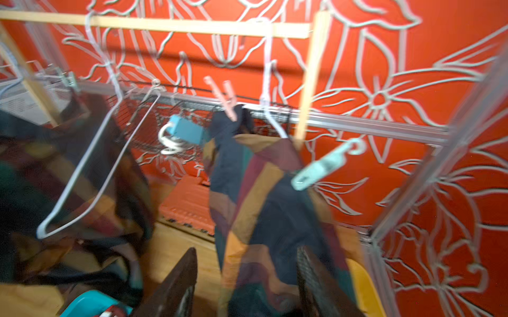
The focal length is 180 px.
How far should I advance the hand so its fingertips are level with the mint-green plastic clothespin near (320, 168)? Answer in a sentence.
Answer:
Along the gripper's pointing direction, the mint-green plastic clothespin near (320, 168) lies ahead of the fingertips by 7.4 cm.
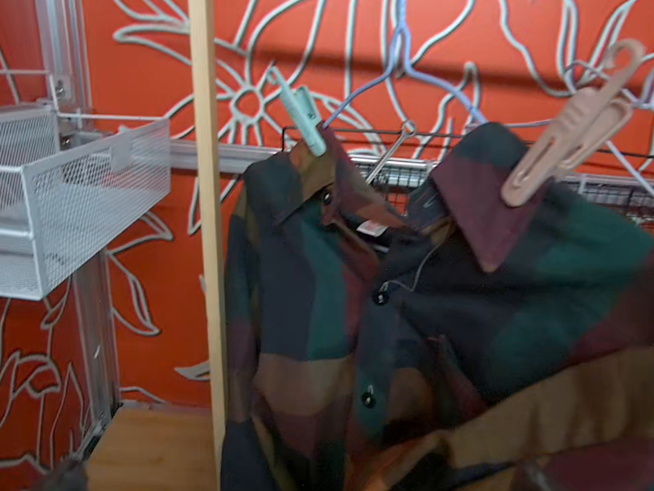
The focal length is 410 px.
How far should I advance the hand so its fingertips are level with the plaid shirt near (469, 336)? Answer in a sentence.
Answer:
Along the gripper's pointing direction, the plaid shirt near (469, 336) lies ahead of the fingertips by 13.7 cm.
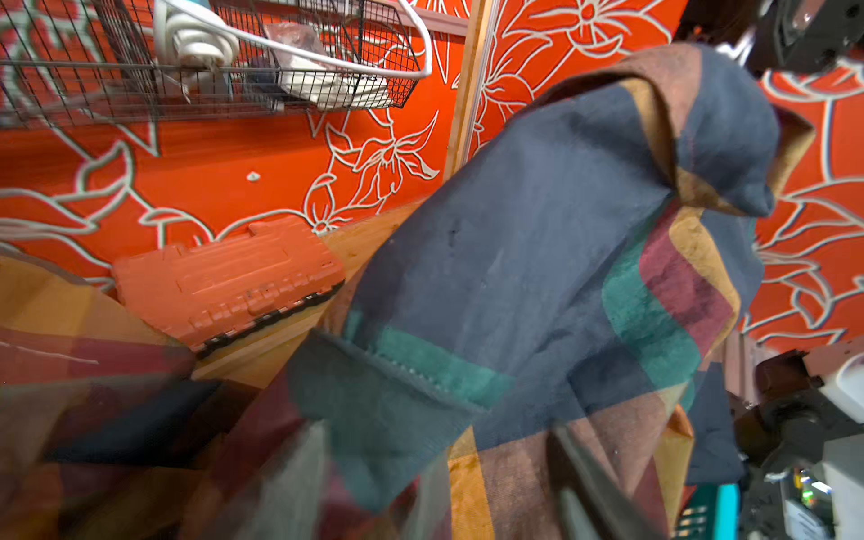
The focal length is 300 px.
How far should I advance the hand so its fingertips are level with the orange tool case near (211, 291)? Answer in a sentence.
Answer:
Along the gripper's pointing direction, the orange tool case near (211, 291) lies ahead of the fingertips by 29.3 cm.
